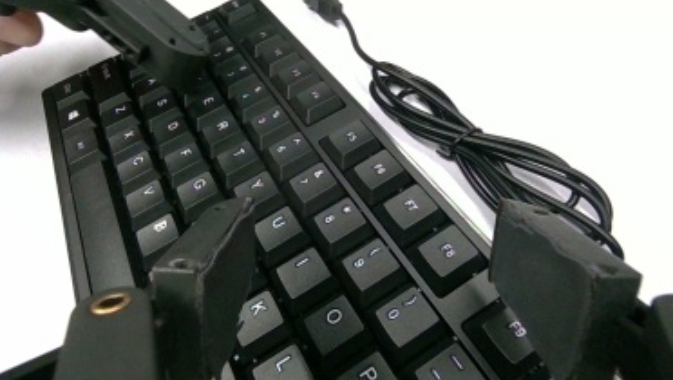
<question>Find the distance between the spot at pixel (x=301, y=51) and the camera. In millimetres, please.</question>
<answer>I'd say 192 millimetres.</answer>
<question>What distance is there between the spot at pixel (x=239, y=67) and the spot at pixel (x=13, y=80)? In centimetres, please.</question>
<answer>Roughly 16.2 centimetres in a straight line.</answer>
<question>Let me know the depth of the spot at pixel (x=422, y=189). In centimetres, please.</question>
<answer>Estimated at 13.4 centimetres.</answer>
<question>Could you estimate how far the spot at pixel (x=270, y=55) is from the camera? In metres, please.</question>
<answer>Its depth is about 0.188 metres.</answer>
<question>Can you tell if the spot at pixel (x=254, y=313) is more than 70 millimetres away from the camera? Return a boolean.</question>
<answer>True</answer>
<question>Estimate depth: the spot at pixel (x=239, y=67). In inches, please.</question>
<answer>Close to 7.4 inches.</answer>
